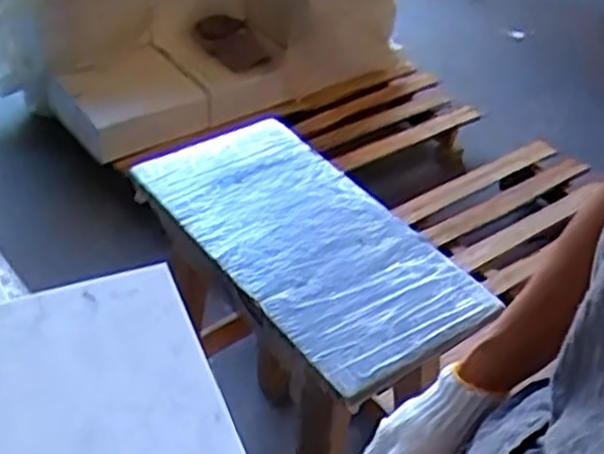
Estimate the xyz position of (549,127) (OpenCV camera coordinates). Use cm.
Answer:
(66.8, -26.9, 208.9)

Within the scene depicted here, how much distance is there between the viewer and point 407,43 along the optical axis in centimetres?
220.6

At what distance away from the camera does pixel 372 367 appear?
0.844 metres

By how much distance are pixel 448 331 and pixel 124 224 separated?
3.624 ft

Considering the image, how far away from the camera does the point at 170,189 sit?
1055 millimetres

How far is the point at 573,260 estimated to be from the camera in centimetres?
51.9

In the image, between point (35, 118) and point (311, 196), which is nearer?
point (311, 196)

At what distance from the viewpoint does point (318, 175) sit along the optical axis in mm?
1089

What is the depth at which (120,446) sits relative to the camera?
0.571 metres

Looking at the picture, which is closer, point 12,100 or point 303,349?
point 303,349

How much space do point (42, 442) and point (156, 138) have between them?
4.284 ft

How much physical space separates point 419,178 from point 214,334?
2.705 ft

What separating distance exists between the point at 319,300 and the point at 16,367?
15.67 inches

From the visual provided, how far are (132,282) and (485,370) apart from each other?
317 mm

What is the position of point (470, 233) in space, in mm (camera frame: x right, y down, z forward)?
(379, 15, 1737)

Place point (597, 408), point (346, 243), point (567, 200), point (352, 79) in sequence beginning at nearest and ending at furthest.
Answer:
point (597, 408) → point (346, 243) → point (567, 200) → point (352, 79)

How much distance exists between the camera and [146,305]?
67.2cm

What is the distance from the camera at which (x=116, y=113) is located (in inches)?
75.32

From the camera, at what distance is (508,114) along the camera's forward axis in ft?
6.949

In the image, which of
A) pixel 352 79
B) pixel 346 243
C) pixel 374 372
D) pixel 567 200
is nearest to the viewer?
pixel 374 372

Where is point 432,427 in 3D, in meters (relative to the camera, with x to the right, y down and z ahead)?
(0.094, 0.144, 0.553)

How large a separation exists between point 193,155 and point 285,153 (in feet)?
0.439

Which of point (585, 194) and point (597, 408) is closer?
point (597, 408)
